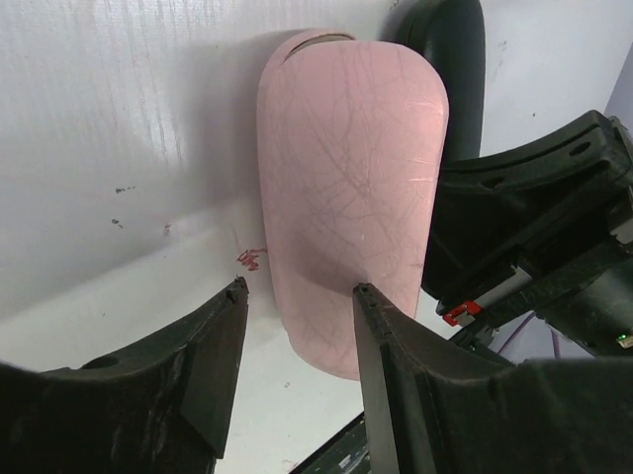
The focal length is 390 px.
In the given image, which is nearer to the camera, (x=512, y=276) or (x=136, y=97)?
(x=136, y=97)

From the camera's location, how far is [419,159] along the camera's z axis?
0.13 meters

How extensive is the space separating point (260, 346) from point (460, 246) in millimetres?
128

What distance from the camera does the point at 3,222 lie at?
0.12m

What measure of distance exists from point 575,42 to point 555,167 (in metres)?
0.30

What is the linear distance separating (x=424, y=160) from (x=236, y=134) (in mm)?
79

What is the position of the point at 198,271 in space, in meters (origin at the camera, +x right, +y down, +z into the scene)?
(-0.056, 0.013, 0.178)

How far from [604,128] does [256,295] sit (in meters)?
0.18

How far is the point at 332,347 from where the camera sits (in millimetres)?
171

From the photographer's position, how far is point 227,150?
16.2 centimetres

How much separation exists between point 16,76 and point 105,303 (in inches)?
3.34

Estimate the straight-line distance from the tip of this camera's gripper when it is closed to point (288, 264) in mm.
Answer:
16

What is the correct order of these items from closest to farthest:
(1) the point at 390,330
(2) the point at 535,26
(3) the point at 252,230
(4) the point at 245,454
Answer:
(1) the point at 390,330 < (3) the point at 252,230 < (4) the point at 245,454 < (2) the point at 535,26

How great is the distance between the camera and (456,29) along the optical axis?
181 millimetres

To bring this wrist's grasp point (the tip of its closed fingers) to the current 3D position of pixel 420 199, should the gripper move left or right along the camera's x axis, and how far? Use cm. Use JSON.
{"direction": "right", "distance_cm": 4.3}

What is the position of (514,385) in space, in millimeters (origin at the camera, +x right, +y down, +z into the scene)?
(19, 14, 38)

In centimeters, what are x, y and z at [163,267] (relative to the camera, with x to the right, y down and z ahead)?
(-6.6, 1.1, 16.5)

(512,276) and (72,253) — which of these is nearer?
(72,253)

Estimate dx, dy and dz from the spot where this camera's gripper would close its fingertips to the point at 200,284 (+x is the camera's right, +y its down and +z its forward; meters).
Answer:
(-0.050, 0.002, 0.033)

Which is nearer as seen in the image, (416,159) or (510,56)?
(416,159)

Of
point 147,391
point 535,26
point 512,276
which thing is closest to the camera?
point 147,391

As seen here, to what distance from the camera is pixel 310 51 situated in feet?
0.42

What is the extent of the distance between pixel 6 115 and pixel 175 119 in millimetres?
50

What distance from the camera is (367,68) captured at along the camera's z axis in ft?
0.41

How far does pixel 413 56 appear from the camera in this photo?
12.9 centimetres

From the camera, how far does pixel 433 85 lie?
127mm

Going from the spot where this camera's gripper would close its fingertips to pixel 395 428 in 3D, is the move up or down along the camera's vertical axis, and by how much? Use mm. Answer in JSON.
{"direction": "down", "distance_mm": 18}
